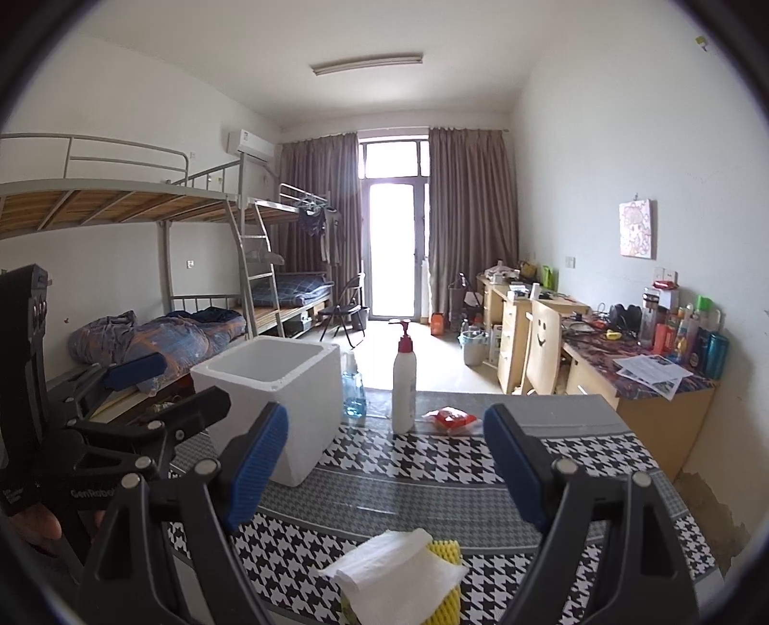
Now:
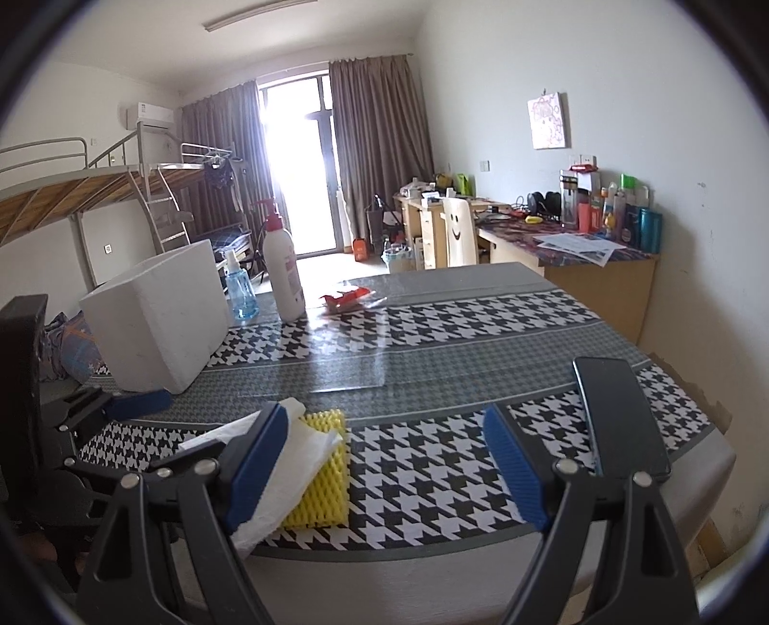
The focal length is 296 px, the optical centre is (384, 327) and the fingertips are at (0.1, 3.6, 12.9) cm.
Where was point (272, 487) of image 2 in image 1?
[409, 601]
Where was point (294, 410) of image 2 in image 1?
[426, 541]
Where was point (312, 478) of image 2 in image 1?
[442, 599]
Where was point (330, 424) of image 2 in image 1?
[449, 553]
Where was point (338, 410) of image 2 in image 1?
[454, 540]
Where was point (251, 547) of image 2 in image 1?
out of view
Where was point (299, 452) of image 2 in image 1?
[428, 575]
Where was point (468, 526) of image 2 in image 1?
out of view
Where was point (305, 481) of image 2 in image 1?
[438, 602]
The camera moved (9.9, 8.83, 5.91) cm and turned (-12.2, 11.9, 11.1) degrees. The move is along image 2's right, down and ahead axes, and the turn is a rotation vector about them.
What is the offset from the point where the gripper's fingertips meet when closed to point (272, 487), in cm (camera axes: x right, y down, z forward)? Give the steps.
Same point in image 1: (409, 601)
Lens distortion: too large to triangulate
Depth ≈ 16.3 cm
Right of the camera ≈ -7.4 cm
Down from the camera ≈ 10.5 cm
Offset = (right, down, depth) − fingertips = (-7.4, 10.5, 16.3) − (0.1, 3.6, 12.9) = (-7.5, 6.9, 3.4) cm
Is that point where the fingertips would close? no
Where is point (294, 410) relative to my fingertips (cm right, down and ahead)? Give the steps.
Same point in image 1: (426, 541)
Lens distortion: too large to triangulate
Depth ≈ 23.6 cm
Right of the camera ≈ -7.6 cm
Down from the camera ≈ 7.0 cm
Offset = (right, down, depth) − fingertips = (-7.6, 7.0, 23.6) − (0.1, 3.6, 12.9) = (-7.7, 3.4, 10.7) cm
Is that point where the fingertips would close? no
